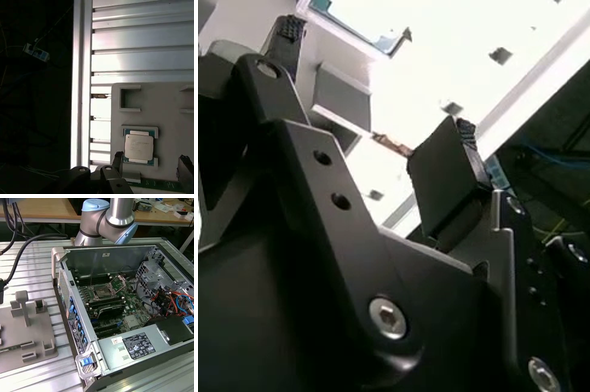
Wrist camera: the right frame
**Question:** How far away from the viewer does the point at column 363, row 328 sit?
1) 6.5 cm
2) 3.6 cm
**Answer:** 1

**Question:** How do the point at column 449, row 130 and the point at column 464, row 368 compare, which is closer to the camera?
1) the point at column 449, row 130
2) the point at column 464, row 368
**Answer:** 2

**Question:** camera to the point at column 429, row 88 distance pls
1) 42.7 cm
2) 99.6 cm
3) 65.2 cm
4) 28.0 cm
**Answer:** 4

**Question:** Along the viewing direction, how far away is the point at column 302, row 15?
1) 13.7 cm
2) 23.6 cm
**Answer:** 2

